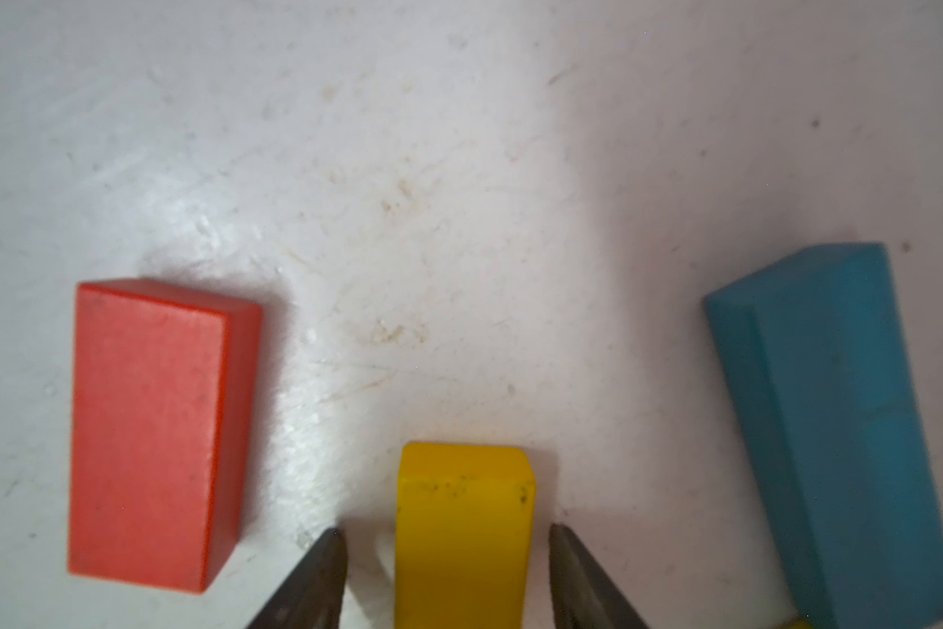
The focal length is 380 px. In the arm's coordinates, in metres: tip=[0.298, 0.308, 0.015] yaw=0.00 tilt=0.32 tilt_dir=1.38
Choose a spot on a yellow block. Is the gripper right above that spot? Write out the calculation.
Yellow block: at (467, 489)
Spot straight below the gripper: (458, 549)
Error right in the picture ~ 0.001 m
Error up in the picture ~ 0.022 m
Picture right, in the arm's axes = (cos(yaw), sin(yaw)) = (cos(0.00), sin(0.00)) = (1.000, 0.000)
Picture up, in the arm's axes = (-sin(yaw), cos(yaw)) = (0.000, 1.000)
Move = error right * picture right + error up * picture up = 0.001 * (1.000, 0.000) + 0.022 * (0.000, 1.000) = (0.001, 0.022) m
Target = tip + move = (0.298, 0.308) + (0.001, 0.022) = (0.299, 0.330) m
Length of the move = sqrt(0.001**2 + 0.022**2) = 0.022 m
Lined up (within 0.02 m)? 0.022 >= 0.02, so no
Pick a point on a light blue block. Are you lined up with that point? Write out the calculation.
Light blue block: at (806, 327)
Spot straight below the gripper: (458, 549)
Error right in the picture ~ 0.070 m
Error up in the picture ~ 0.055 m
Picture right, in the arm's axes = (cos(yaw), sin(yaw)) = (cos(0.00), sin(0.00)) = (1.000, 0.000)
Picture up, in the arm's axes = (-sin(yaw), cos(yaw)) = (0.000, 1.000)
Move = error right * picture right + error up * picture up = 0.070 * (1.000, 0.000) + 0.055 * (0.000, 1.000) = (0.070, 0.055) m
Target = tip + move = (0.298, 0.308) + (0.070, 0.055) = (0.368, 0.363) m
Length of the move = sqrt(0.070**2 + 0.055**2) = 0.089 m
Lined up (within 0.02 m)? 0.089 >= 0.02, so no
